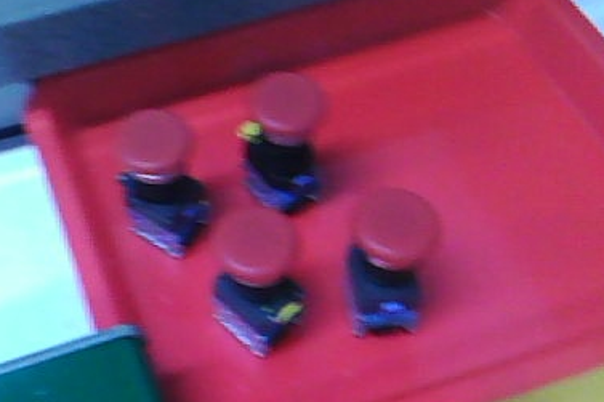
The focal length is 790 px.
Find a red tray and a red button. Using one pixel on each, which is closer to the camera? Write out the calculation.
Red tray: at (481, 98), depth: about 47.2 cm
Red button: at (396, 221), depth: about 33.8 cm
Depths: 33.8 < 47.2
Answer: red button
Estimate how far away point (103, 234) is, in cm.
42.5
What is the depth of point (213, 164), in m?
0.455
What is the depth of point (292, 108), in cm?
37.5
